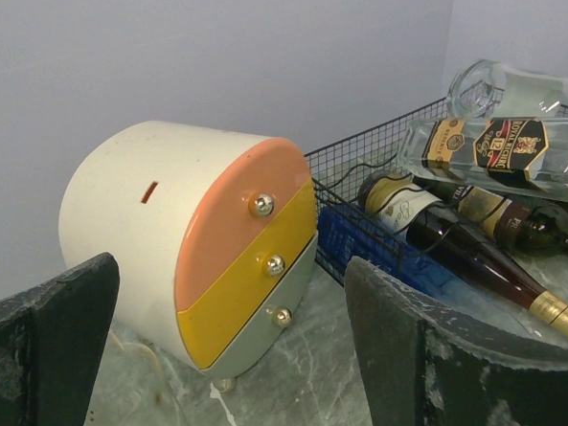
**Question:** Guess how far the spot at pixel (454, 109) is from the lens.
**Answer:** I'd say 640 mm.

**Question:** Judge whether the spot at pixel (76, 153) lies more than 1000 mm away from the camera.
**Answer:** No

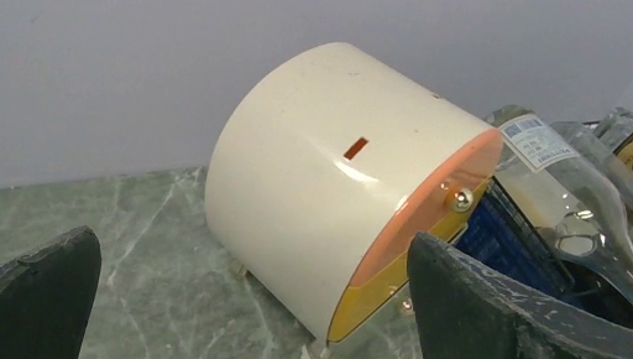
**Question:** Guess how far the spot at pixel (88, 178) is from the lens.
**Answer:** I'd say 646 mm.

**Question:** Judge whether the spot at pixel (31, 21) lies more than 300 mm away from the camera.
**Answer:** Yes

